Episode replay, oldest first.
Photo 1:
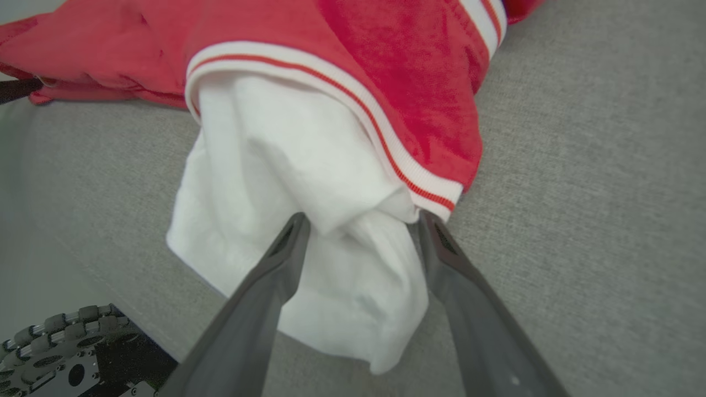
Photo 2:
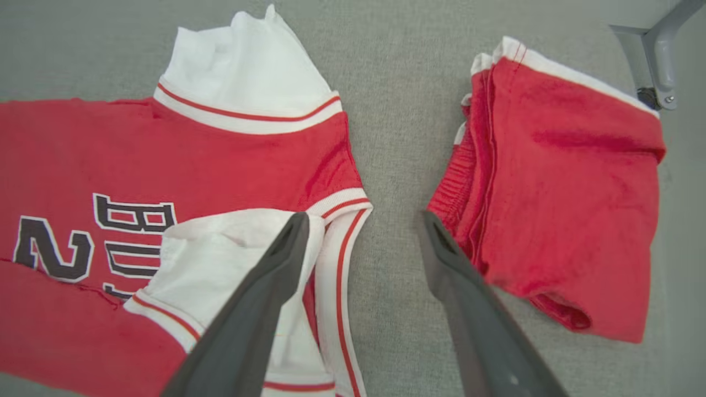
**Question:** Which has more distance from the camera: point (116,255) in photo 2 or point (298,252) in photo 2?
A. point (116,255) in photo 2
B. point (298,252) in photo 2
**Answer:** A.

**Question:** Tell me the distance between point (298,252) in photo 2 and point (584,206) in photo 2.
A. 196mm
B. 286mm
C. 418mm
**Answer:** A.

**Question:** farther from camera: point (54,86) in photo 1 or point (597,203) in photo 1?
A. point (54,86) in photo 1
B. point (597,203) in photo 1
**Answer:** A.

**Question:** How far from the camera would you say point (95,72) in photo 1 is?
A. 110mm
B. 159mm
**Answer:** B.

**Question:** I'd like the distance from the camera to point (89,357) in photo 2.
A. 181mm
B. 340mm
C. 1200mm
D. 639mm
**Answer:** A.

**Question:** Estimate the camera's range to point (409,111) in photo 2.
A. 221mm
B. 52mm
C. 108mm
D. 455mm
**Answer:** A.

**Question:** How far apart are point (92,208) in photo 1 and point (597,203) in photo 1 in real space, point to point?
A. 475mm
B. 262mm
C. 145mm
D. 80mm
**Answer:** B.

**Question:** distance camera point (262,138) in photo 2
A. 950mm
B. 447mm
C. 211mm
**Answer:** C.

